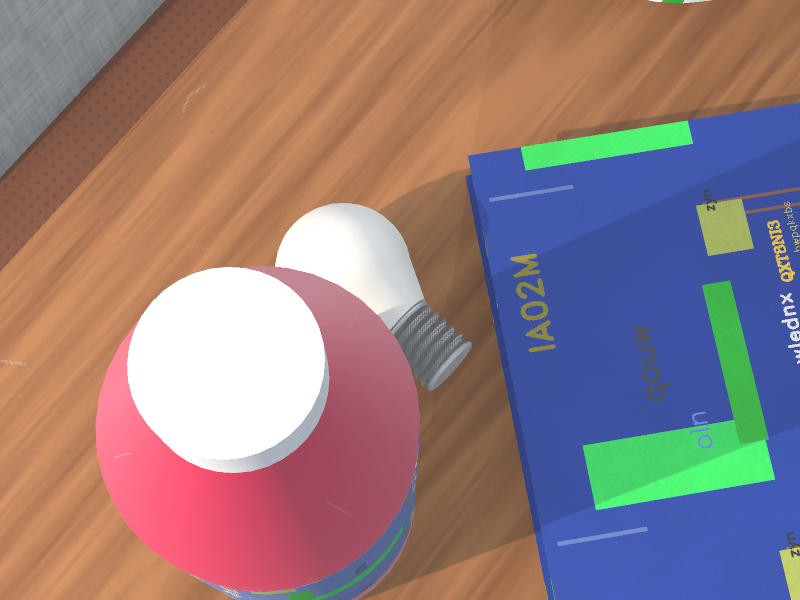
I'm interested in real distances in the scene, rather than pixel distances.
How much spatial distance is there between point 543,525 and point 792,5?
171 mm

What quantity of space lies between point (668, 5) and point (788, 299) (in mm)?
97

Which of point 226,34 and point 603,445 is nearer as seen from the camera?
point 603,445

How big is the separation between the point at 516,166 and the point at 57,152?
2.502 ft

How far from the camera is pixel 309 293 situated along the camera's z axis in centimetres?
24.9

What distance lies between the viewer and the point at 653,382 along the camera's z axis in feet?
1.15

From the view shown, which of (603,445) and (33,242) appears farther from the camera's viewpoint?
(33,242)

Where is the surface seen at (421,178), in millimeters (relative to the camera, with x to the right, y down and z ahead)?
(6, -34, 384)

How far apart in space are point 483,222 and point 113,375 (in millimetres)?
139

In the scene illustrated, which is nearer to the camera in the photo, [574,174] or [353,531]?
[353,531]

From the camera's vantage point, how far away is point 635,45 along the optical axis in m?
0.40

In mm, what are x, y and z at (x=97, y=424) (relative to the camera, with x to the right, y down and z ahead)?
(-56, 23, 254)

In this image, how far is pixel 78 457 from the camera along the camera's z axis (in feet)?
1.19

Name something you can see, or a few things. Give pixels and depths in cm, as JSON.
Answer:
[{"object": "bottle", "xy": [263, 435], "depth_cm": 20.6}]

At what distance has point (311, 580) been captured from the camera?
257 mm

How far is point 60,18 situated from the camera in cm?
98.4

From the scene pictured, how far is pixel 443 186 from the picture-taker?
38.3cm

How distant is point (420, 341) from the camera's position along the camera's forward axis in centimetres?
34.6
